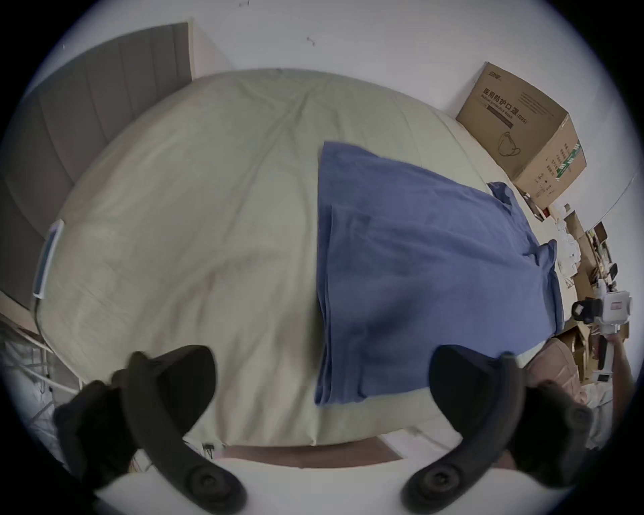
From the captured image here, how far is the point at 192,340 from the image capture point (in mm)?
160

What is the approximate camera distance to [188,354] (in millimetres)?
55
